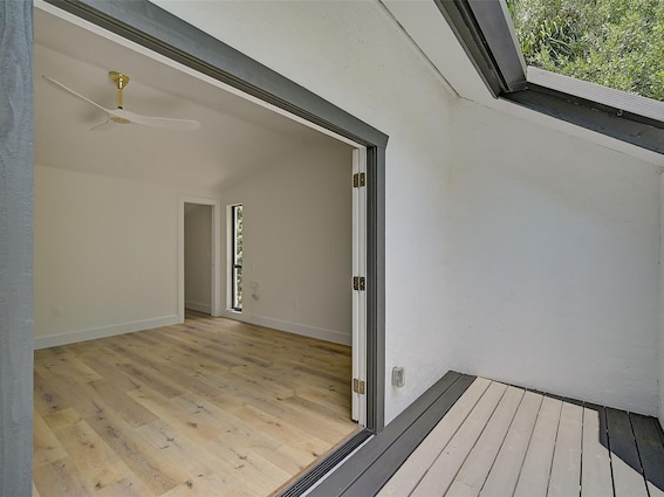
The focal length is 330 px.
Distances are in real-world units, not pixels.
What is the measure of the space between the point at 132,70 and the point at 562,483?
157 inches

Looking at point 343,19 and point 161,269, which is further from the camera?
point 161,269

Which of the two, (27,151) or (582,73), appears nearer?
(27,151)

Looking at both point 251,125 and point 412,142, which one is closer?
point 412,142

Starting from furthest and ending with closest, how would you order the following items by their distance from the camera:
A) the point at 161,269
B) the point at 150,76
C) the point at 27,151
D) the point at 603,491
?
the point at 161,269
the point at 150,76
the point at 603,491
the point at 27,151

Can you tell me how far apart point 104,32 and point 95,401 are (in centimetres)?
276

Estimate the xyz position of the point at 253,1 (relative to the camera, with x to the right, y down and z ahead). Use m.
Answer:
(-0.33, -1.06, 1.42)

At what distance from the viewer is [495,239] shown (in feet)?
9.80

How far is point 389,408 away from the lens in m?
2.30

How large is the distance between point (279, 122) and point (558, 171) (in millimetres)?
2860

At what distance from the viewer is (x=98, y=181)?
4.50m

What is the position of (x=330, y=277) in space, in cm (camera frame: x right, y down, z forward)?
(-1, 39, 438)

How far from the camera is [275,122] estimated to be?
3.84 meters

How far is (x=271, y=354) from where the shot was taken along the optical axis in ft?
12.5

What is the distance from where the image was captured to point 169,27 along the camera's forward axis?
1109 millimetres

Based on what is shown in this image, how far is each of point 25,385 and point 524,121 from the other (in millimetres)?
3478

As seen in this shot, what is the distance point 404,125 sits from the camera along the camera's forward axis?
2.48 m

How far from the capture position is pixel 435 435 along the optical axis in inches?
85.0

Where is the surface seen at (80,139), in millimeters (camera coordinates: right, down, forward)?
(-2722, -1179, 3616)

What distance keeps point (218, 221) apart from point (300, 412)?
14.0 ft

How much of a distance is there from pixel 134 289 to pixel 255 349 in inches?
89.0

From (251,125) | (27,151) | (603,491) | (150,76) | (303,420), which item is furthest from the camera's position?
(251,125)

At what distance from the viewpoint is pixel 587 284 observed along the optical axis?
8.48 feet
